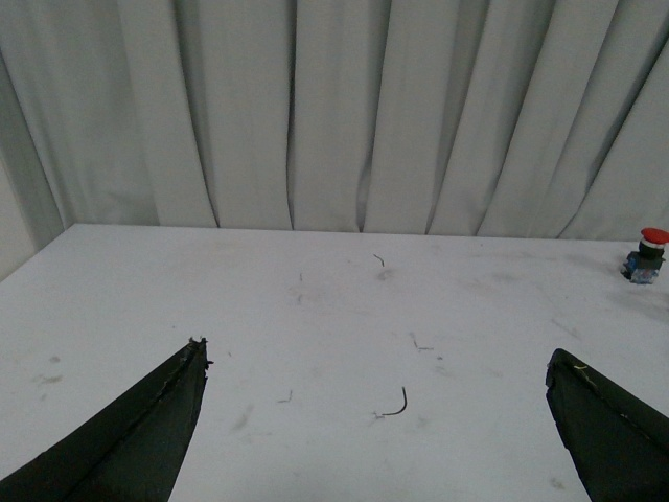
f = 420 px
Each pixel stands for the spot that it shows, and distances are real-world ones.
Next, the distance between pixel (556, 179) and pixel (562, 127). 90 mm
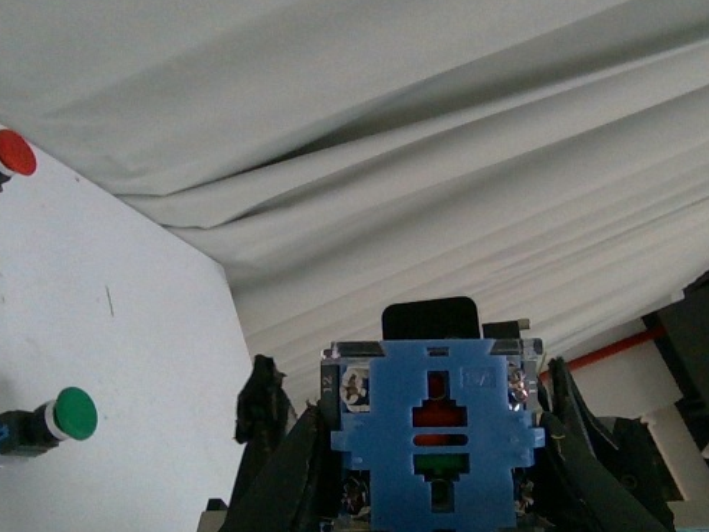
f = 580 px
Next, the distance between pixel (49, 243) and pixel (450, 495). 574 mm
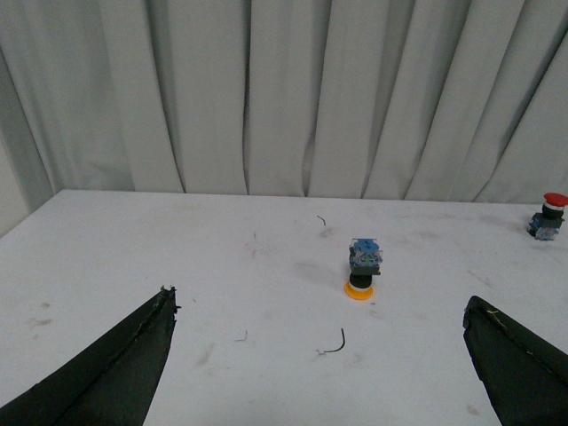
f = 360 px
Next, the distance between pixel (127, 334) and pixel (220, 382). 312 mm
